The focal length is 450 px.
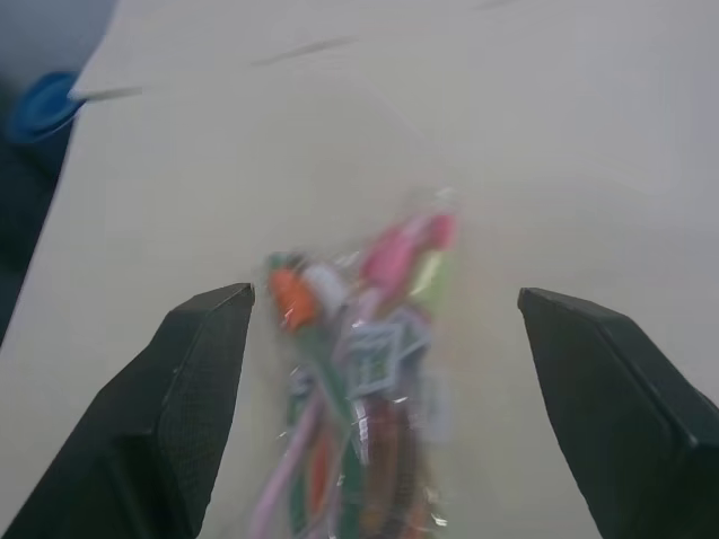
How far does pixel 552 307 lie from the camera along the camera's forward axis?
89 millimetres

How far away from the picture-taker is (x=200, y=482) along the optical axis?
6.8 centimetres

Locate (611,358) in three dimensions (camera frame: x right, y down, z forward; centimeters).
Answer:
(3.9, 1.4, 6.8)

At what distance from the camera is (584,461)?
7.5 cm

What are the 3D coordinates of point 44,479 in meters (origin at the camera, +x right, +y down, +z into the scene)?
(-0.039, 0.026, 0.054)

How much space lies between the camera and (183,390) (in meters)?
0.063

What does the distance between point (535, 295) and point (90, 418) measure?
8.5 cm

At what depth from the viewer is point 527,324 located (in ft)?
0.333

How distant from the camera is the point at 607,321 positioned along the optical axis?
73mm

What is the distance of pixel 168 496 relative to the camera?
0.200ft

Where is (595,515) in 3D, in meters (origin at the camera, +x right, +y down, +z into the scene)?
(0.038, 0.040, 0.071)

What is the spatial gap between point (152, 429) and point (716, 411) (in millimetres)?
74

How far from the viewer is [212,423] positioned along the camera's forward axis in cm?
7.4

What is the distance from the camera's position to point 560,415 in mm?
84
